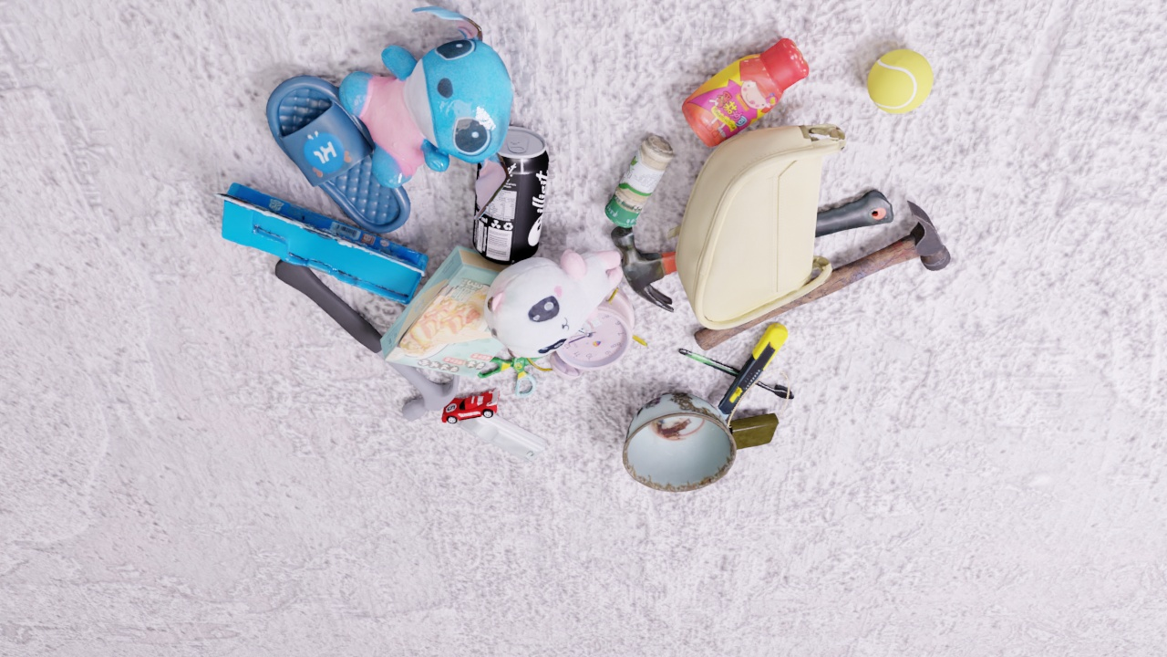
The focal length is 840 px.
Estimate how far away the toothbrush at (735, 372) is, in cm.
118.8
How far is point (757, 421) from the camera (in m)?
1.175
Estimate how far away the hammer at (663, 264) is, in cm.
103.5
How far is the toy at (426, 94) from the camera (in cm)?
89.1
